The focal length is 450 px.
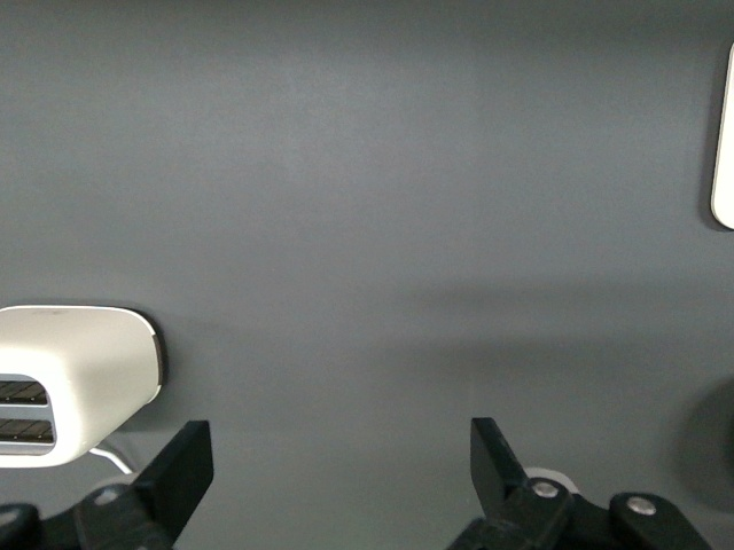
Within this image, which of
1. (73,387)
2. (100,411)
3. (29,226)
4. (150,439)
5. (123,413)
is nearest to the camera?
(73,387)

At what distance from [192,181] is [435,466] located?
48.4 cm

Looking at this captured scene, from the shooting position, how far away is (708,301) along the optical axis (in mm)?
528

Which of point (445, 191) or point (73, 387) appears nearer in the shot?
point (73, 387)

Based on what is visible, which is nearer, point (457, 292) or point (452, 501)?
point (457, 292)

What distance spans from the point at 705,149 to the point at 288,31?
0.488m

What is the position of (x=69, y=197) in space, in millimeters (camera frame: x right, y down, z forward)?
(-378, -103, 553)

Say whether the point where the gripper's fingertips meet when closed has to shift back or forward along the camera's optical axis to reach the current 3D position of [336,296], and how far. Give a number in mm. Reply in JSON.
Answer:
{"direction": "forward", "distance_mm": 393}

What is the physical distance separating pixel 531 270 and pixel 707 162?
22.6 cm

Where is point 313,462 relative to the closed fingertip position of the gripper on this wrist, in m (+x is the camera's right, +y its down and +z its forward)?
(-0.068, 0.188, 0.443)

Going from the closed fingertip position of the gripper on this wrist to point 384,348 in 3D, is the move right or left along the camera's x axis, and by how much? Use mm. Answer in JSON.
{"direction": "right", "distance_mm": 28}

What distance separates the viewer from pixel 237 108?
0.518m

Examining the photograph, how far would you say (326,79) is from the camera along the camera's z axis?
505 millimetres

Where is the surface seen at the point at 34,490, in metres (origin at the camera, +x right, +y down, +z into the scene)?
(-0.490, 0.309, 0.645)

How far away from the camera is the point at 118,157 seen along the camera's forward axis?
0.539 metres

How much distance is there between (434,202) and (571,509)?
0.450 metres

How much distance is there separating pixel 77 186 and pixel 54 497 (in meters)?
0.457

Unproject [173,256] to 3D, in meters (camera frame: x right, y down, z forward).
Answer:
(-0.249, -0.030, 0.560)

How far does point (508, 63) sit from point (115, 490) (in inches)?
20.75

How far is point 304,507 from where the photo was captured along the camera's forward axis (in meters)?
0.623

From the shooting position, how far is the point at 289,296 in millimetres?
561

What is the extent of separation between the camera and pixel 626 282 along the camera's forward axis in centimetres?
53.0

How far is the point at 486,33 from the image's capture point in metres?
0.485

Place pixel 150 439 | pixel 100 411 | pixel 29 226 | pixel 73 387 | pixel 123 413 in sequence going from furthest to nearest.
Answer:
pixel 150 439 → pixel 29 226 → pixel 123 413 → pixel 100 411 → pixel 73 387

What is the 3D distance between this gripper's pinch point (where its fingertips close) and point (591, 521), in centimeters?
8.8

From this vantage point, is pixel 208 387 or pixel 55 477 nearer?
pixel 208 387

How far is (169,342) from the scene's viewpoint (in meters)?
0.585
